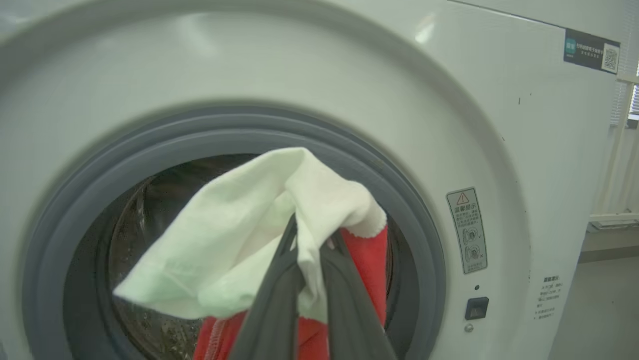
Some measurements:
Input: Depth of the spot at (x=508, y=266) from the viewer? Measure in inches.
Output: 7.8 inches
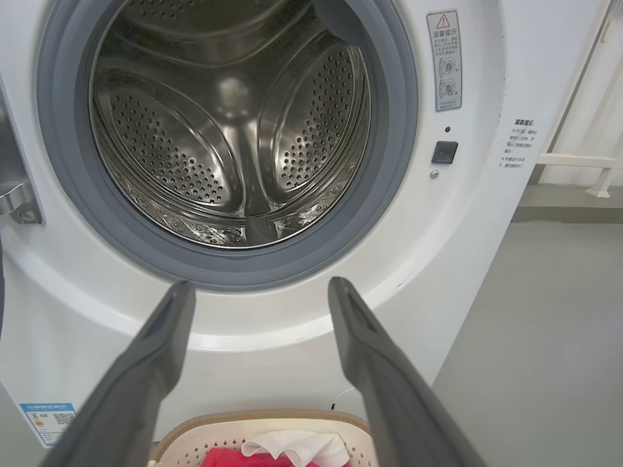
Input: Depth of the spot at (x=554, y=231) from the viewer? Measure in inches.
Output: 55.4 inches
